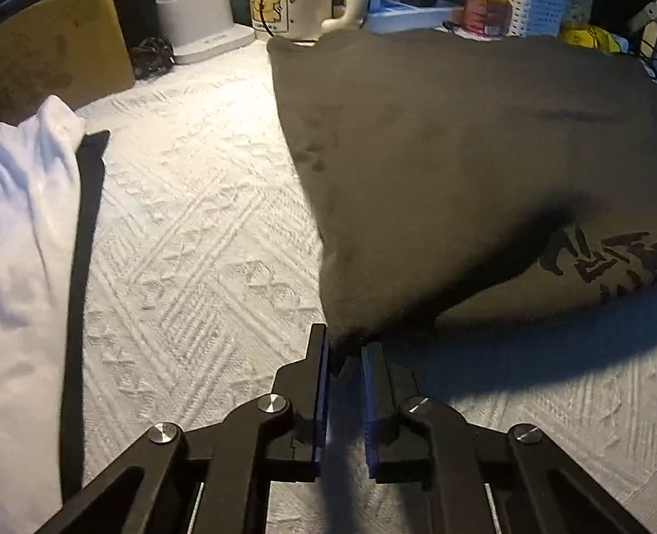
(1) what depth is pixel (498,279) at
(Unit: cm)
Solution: about 13.2 cm
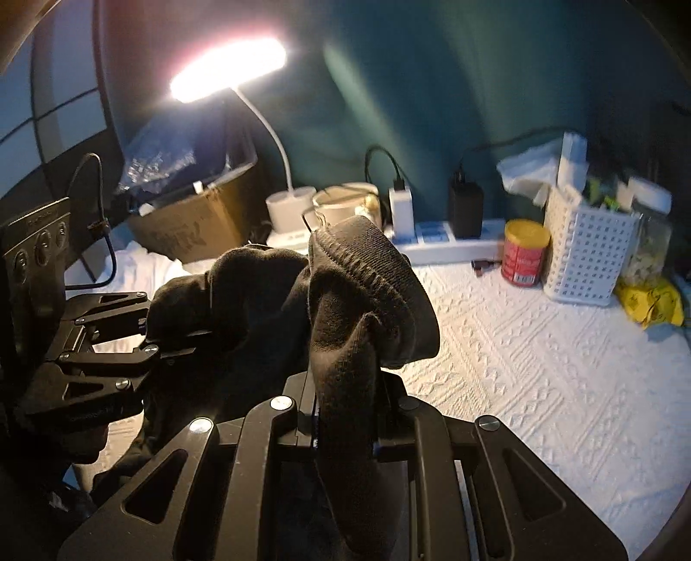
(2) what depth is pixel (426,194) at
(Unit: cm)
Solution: about 33.3 cm
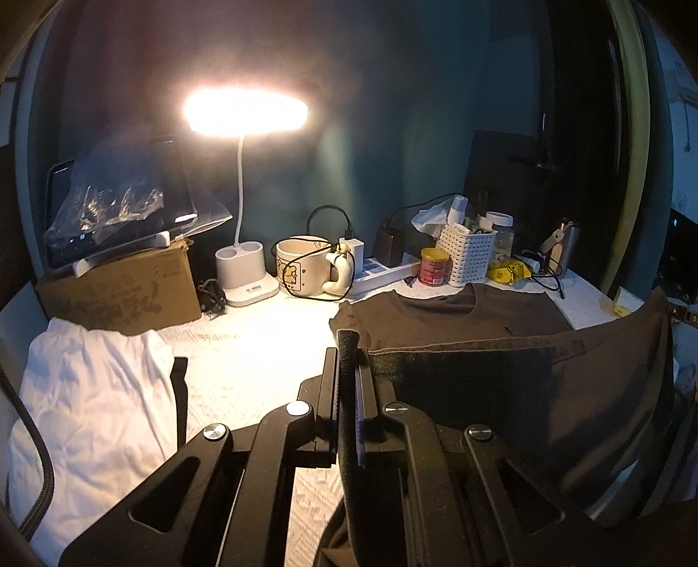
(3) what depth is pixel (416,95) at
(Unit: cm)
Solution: about 34.2 cm
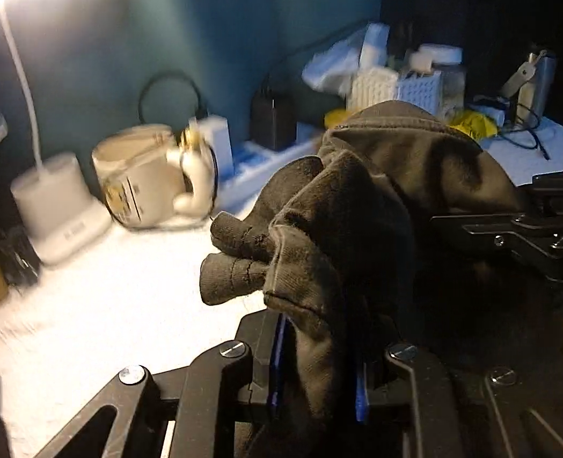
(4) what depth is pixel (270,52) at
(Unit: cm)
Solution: about 34.7 cm
